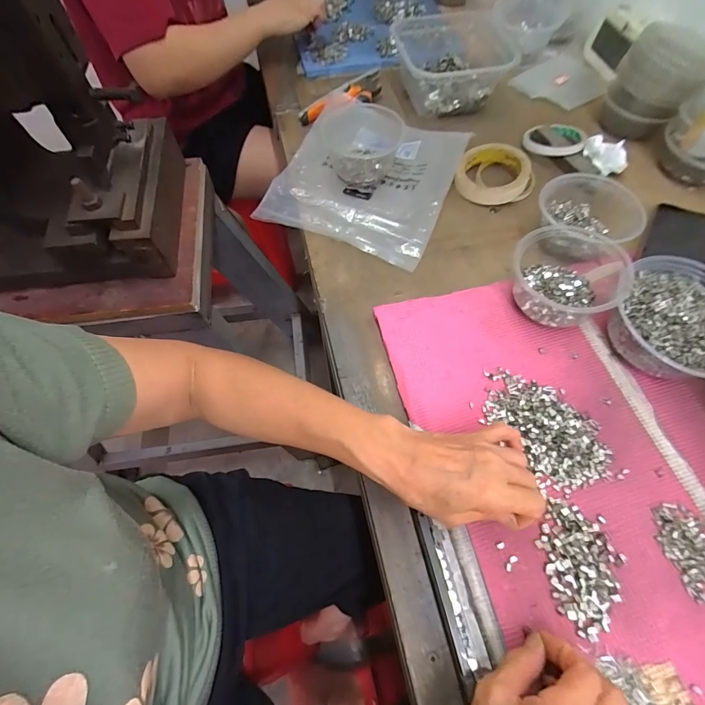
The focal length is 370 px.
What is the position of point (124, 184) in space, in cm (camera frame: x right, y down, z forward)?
(-27.6, -20.3, 45.1)

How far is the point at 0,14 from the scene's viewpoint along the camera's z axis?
31.2 cm

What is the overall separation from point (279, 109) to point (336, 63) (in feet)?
0.52

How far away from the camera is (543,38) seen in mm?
650

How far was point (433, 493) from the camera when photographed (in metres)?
0.28

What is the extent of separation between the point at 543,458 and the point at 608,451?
0.213 feet

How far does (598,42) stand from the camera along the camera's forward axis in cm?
65.8

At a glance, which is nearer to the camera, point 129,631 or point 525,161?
point 129,631

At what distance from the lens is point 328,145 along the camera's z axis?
0.55 metres

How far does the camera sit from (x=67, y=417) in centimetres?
23.4

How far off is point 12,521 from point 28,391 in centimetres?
7.0

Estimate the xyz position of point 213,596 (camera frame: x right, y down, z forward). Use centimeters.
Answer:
(-14.2, 24.8, 38.0)

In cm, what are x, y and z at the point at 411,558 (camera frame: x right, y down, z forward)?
(5.2, 18.1, 32.9)

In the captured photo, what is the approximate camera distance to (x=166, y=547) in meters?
0.36

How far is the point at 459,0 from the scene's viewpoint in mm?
775

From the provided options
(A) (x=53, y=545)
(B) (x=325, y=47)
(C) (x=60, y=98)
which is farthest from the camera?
(B) (x=325, y=47)

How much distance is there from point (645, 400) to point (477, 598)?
0.859 feet

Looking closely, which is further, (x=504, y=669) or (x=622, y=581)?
(x=622, y=581)

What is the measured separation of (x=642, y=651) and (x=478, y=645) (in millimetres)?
133

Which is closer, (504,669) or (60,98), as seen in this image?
(504,669)

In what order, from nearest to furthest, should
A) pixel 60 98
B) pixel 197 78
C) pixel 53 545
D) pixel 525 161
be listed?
pixel 53 545 < pixel 60 98 < pixel 525 161 < pixel 197 78

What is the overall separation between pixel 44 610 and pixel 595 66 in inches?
40.57

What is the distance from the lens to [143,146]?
499 millimetres
